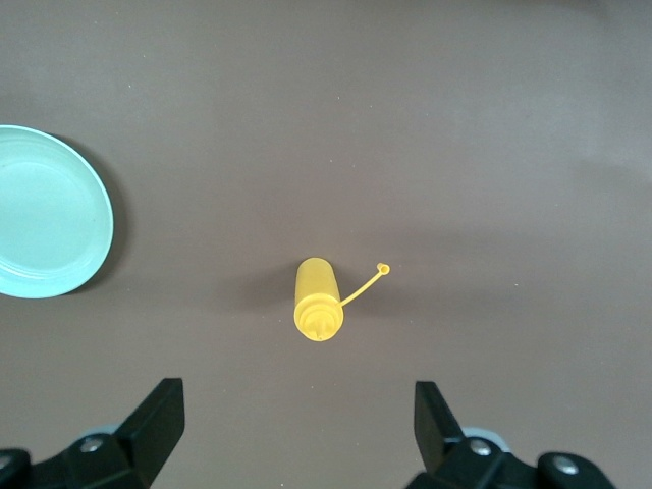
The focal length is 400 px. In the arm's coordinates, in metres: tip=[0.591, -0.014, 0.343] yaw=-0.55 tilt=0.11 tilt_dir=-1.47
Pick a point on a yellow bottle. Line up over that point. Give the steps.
Yellow bottle: at (318, 299)
Going straight down, the gripper lands at: (298, 238)
Offset right in the image ≈ 0.017 m
Offset up in the image ≈ -0.033 m
Image right, in the arm's axes = (cos(yaw), sin(yaw)) = (cos(-0.55), sin(-0.55)) = (0.853, -0.523)
Image up, in the arm's axes = (-sin(yaw), cos(yaw)) = (0.523, 0.853)
Move = offset right · image right + offset up · image up = 0.017 · (0.853, -0.523) + (-0.033) · (0.523, 0.853) = (-0.003, -0.037) m
Goal = tip + move = (0.591, -0.014) + (-0.003, -0.037) = (0.588, -0.051) m
Length of the move = √((-0.003)² + (-0.037)²) = 0.037 m
Lined up already (within 0.02 m)? 0.037 ≥ 0.02, so no
